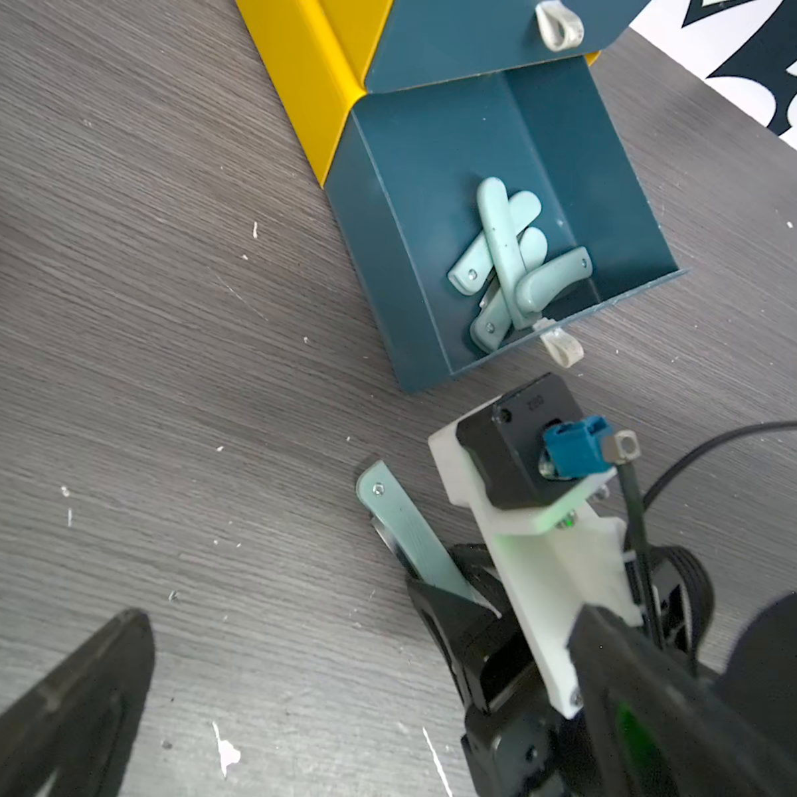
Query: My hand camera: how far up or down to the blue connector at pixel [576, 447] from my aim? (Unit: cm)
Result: 1.2 centimetres up
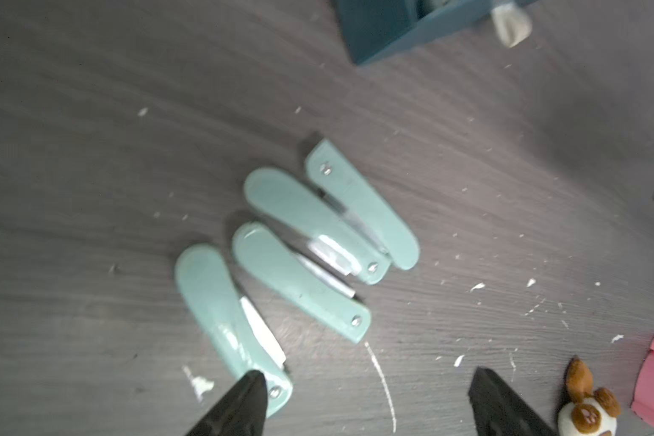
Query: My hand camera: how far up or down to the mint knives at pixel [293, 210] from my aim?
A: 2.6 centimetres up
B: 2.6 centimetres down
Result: A
